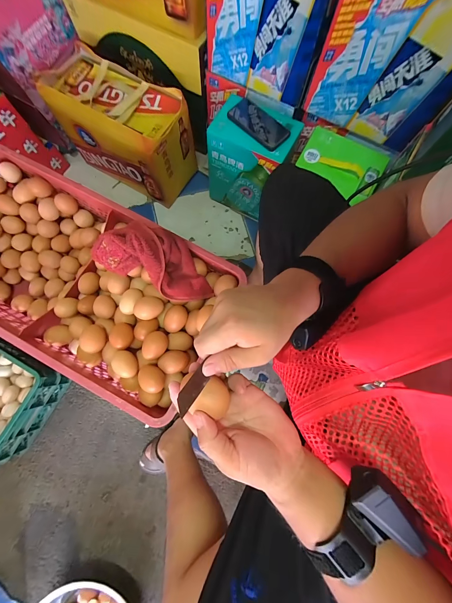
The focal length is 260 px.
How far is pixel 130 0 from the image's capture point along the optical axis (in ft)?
1.960

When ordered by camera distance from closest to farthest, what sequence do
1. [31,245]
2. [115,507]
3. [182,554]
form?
[182,554] → [31,245] → [115,507]

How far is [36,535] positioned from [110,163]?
1164mm

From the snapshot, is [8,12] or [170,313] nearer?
[170,313]

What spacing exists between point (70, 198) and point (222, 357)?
564 mm

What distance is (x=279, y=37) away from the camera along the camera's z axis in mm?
526

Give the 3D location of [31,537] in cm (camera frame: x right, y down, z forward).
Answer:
(-58.7, 71.2, 77.4)

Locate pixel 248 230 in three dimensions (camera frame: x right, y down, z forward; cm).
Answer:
(7.8, -24.4, 87.8)

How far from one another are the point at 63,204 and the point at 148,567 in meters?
1.034

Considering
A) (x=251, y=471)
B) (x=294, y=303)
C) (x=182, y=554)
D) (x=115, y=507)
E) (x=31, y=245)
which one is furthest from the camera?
(x=115, y=507)

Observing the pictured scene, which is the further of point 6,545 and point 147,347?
point 6,545

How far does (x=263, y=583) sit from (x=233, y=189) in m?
0.834

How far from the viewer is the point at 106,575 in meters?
0.762

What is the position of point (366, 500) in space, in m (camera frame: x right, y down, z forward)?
(0.113, 0.159, 0.205)

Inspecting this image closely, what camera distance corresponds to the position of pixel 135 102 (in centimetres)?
69.7

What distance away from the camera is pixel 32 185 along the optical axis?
0.549 m

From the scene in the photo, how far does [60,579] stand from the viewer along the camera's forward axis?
29.80 inches

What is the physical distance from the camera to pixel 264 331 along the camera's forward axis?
0.740ft

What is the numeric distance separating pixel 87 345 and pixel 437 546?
50.5cm

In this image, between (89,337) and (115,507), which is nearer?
(89,337)

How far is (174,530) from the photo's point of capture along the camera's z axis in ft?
1.420

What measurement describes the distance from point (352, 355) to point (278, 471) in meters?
0.116

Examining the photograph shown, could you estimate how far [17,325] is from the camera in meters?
0.529
